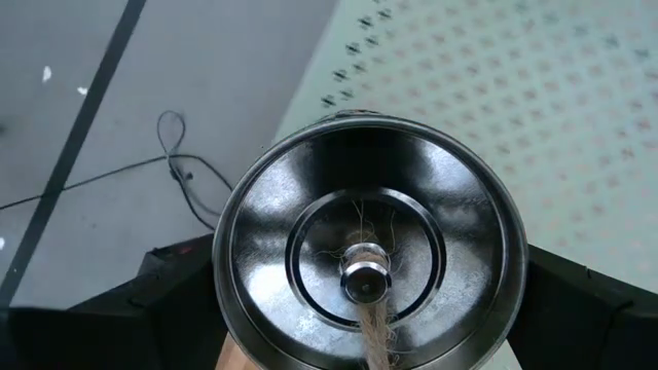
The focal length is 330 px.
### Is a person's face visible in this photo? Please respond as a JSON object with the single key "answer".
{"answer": "no"}

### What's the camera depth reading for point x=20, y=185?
Approx. 48.3 inches

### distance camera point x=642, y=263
Approx. 7.2 inches

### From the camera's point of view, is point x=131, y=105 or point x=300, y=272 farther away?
Point x=131, y=105

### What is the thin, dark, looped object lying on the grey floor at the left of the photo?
A cable or cord

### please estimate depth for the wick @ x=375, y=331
Approx. 3.5 inches

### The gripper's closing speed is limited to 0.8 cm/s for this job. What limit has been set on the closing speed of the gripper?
0.8 cm/s

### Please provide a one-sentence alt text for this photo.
A shiny round metal object with fibrous strands at its centre is seen from above, between dark gripper parts, over a grey floor and a pale patterned surface.

